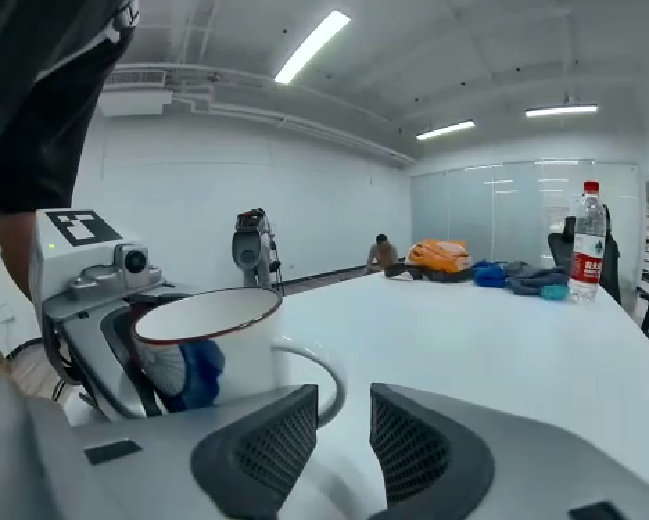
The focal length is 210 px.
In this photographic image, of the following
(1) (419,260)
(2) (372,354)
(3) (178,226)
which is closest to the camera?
(2) (372,354)

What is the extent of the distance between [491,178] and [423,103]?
7.337 ft

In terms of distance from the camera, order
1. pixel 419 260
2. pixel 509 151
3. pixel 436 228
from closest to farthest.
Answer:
1. pixel 419 260
2. pixel 509 151
3. pixel 436 228

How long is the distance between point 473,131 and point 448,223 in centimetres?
236.0

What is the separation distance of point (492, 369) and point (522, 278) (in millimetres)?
294

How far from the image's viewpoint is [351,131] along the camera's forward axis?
4174 mm

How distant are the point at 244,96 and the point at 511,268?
13.383ft

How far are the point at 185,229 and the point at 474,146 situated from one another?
607.7cm

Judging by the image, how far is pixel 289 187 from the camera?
3855 millimetres

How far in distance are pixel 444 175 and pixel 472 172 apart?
0.71 m

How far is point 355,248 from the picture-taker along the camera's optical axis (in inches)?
188.19

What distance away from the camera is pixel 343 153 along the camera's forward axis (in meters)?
4.47

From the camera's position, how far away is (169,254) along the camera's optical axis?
9.297 ft

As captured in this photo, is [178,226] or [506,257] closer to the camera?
[178,226]

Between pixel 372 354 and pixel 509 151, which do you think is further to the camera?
pixel 509 151

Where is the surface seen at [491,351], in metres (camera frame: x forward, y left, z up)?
(0.181, -0.188, -0.101)

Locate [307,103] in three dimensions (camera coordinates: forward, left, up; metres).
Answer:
(3.560, 0.370, 2.976)

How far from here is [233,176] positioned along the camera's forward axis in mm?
3320

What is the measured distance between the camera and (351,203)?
4.63 m

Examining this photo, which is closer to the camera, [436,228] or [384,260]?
[384,260]

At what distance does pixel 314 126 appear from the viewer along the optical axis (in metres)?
3.48

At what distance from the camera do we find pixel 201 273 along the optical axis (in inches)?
121.89

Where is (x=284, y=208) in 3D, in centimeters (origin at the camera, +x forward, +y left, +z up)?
(383.2, 72.7, 94.4)
